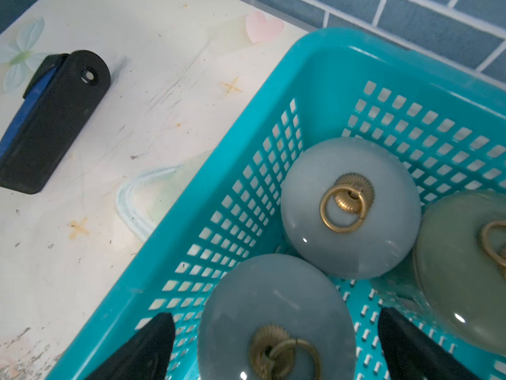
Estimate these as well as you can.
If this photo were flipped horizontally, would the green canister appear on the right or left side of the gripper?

Left.

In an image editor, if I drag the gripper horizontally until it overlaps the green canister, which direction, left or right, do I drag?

Right.

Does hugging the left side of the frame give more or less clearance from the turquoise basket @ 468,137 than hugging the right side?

More.

